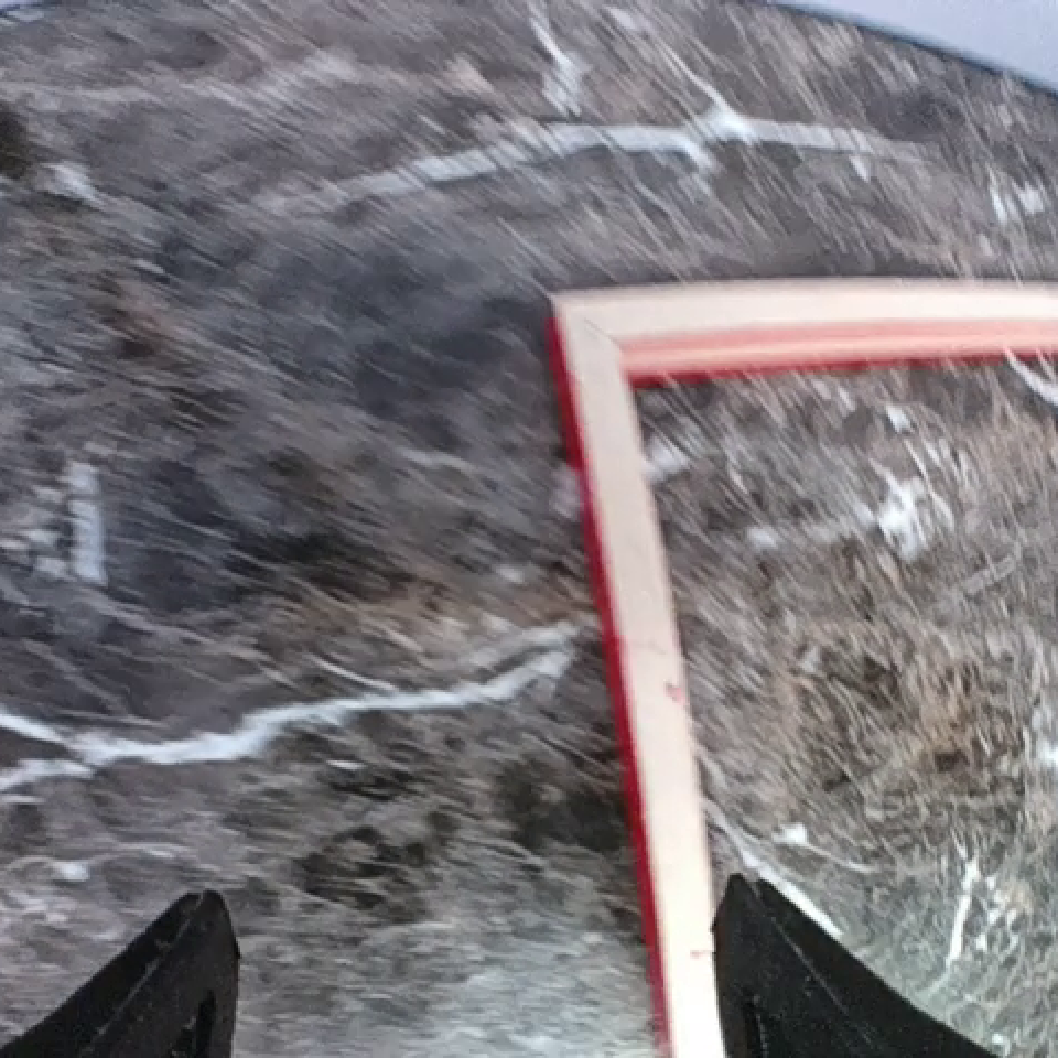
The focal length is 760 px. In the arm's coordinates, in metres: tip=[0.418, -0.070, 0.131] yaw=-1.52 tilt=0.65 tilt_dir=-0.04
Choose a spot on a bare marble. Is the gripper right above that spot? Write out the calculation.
Bare marble: at (197, 571)
Spot straight below the gripper: (447, 818)
Gap right in the image ≈ -0.074 m
Gap up in the image ≈ 0.070 m
Image right, in the arm's axes = (cos(yaw), sin(yaw)) = (cos(-1.52), sin(-1.52)) = (0.051, -0.999)
Image up, in the arm's axes = (-sin(yaw), cos(yaw)) = (0.999, 0.051)
Move = gap right * image right + gap up * image up = -0.074 * (0.051, -0.999) + 0.070 * (0.999, 0.051) = (0.066, 0.077) m
Goal = tip + move = (0.418, -0.070) + (0.066, 0.077) = (0.484, 0.007) m
Distance to move = sqrt(0.066^2 + 0.077^2) = 0.101 m
Lined up (within 0.02 m)? 0.101 >= 0.02, so no
